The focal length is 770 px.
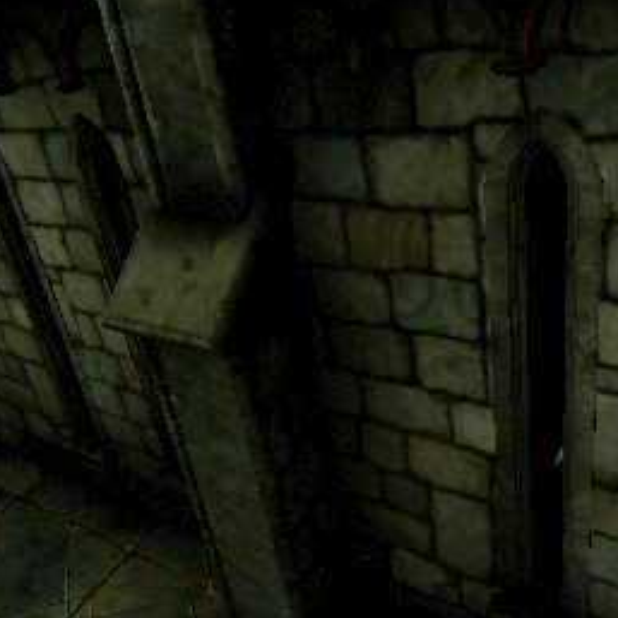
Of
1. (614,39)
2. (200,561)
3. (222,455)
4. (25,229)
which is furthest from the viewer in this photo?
(200,561)

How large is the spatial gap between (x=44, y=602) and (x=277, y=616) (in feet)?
6.21

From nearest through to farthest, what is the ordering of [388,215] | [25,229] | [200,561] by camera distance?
[388,215] → [25,229] → [200,561]

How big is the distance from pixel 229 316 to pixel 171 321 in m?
0.27

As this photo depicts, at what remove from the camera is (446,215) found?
10.1ft

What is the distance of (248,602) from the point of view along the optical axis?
4348mm

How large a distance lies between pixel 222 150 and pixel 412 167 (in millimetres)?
728

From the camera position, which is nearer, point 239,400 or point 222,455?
point 239,400

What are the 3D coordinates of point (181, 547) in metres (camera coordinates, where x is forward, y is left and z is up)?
(5.41, 0.93, -1.71)

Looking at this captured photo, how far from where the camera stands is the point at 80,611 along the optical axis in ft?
16.4

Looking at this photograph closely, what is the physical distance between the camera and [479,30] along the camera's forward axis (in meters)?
2.64

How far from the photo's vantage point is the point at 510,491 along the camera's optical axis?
366 centimetres

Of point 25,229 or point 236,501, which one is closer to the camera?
point 236,501

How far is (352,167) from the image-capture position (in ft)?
10.4

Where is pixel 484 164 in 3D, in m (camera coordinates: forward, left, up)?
(2.90, -0.60, 0.51)

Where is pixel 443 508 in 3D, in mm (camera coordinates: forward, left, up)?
(3974, -634, -993)

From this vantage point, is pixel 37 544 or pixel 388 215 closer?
pixel 388 215

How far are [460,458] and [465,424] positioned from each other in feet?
0.71

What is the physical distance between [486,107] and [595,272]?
2.28 feet

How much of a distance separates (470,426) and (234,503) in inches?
47.6

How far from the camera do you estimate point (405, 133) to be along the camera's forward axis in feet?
9.79

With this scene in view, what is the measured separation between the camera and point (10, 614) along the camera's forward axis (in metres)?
5.05

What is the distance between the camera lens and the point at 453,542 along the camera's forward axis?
160 inches
